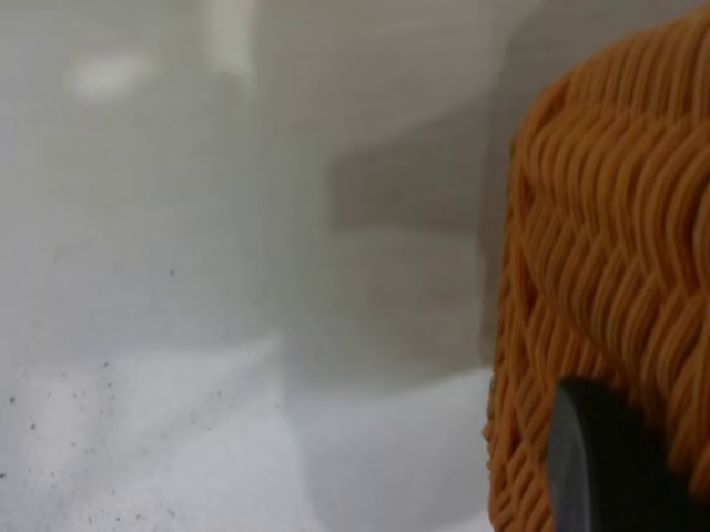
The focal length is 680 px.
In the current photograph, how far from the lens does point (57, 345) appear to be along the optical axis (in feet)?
0.577

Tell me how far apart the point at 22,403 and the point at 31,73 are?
8.4cm

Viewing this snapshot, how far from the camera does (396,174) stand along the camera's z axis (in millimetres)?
194

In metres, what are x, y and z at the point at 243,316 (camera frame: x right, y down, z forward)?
(-0.034, 0.012, 0.194)

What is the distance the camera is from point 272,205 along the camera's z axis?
18.5 cm

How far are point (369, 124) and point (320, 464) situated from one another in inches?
4.43

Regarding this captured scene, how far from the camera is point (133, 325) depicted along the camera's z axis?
0.597 feet

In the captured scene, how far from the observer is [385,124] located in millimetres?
188

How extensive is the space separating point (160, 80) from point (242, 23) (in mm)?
24

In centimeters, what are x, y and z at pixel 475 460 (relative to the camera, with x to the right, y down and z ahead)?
(4.1, 6.9, 25.2)

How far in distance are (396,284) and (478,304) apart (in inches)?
1.05

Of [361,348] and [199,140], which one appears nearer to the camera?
[199,140]

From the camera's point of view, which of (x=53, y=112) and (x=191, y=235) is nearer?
(x=53, y=112)

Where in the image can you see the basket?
(610, 245)

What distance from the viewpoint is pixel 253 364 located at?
0.201m

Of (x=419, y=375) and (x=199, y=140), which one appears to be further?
(x=419, y=375)

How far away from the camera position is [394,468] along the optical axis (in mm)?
239

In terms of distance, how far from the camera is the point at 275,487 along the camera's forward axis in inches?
8.72
